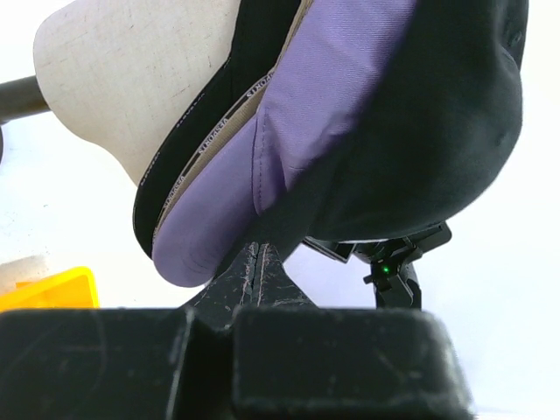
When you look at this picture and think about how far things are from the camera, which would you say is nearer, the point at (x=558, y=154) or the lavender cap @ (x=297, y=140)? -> Looks like the lavender cap @ (x=297, y=140).
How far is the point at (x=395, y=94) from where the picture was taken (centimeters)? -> It's about 15.1 centimeters away.
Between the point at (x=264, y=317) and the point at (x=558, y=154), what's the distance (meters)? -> My estimate is 0.909 meters.
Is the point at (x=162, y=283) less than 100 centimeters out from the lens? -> Yep
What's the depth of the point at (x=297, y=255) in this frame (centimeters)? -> That's 87.1 centimeters.
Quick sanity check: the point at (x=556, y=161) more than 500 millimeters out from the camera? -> Yep
